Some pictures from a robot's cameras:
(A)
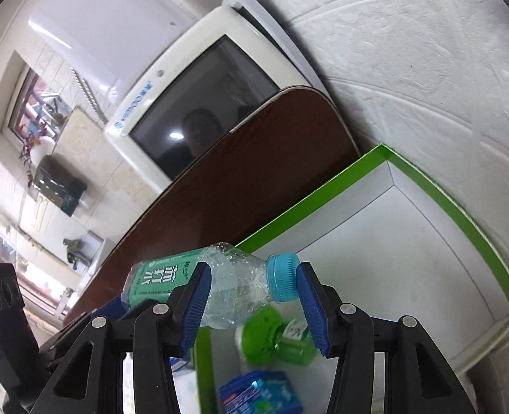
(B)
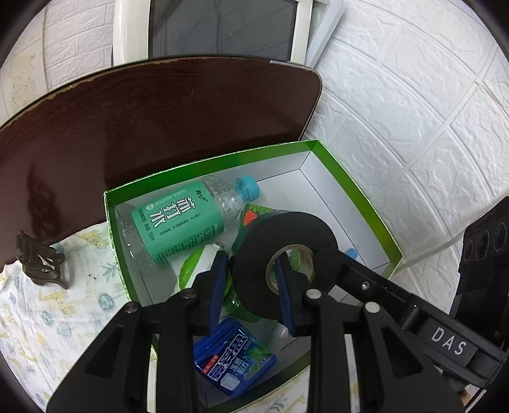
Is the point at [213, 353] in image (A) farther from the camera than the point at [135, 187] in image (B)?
Yes.
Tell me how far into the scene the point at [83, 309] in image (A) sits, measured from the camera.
32.2 cm.
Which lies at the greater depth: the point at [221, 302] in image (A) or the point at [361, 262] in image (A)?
The point at [361, 262] in image (A).
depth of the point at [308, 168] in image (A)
20.8 cm.
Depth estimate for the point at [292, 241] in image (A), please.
24.8 cm.
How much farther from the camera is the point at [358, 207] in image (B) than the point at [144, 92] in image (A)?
4.1 cm.
